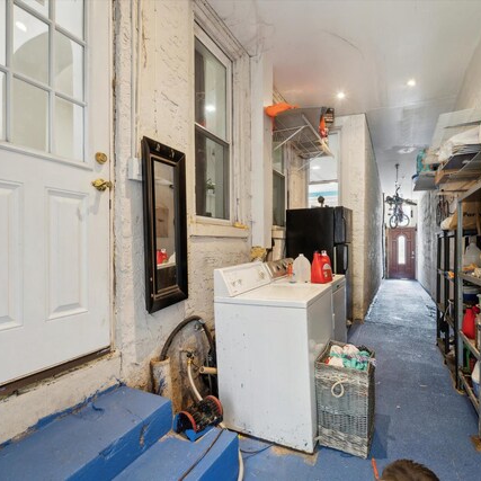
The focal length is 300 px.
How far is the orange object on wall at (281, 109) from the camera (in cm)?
303.9
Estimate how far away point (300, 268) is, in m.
2.54
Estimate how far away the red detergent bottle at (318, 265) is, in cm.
238.5
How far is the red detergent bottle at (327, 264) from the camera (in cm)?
242.4
